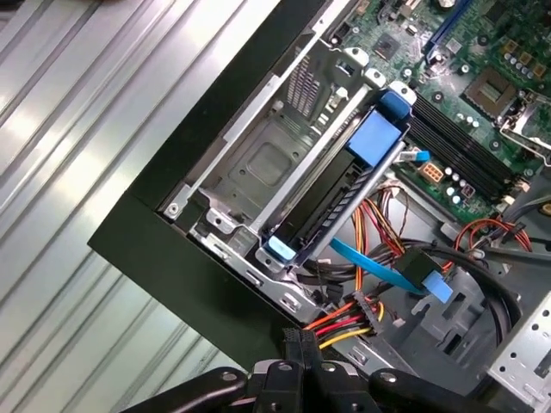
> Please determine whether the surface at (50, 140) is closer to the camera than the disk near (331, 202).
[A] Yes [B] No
[B]
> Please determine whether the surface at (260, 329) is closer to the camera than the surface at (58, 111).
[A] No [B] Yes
[B]
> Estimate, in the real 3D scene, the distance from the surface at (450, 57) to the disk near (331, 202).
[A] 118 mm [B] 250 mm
[B]
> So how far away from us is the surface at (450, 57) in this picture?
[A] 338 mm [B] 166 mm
[A]
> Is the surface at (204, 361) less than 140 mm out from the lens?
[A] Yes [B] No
[B]
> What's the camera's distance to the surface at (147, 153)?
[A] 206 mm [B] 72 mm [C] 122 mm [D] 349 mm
[D]
